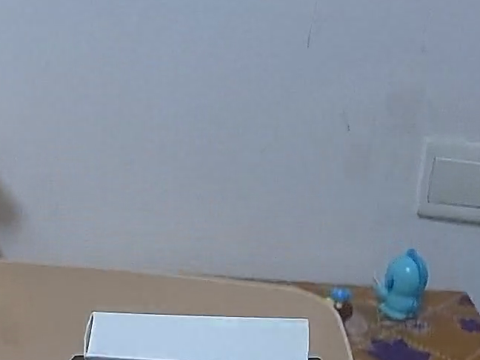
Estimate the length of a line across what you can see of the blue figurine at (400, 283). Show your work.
Physical size ≈ 7.4 cm
Endpoints: (390, 317), (412, 248)
Size in the image = √((412 - 390)² + (317 - 248)²) = 72 px
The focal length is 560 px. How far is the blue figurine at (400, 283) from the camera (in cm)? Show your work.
Depth = focal length · physical size / size in the image = 560 · 7.4 / 72 = 57.6 cm
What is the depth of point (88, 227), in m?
0.640
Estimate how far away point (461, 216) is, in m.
0.575
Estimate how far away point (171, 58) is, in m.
0.555
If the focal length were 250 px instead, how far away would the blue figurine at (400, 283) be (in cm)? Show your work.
Depth = focal length · physical size / size in the image = 250 · 7.4 / 72 = 25.7 cm
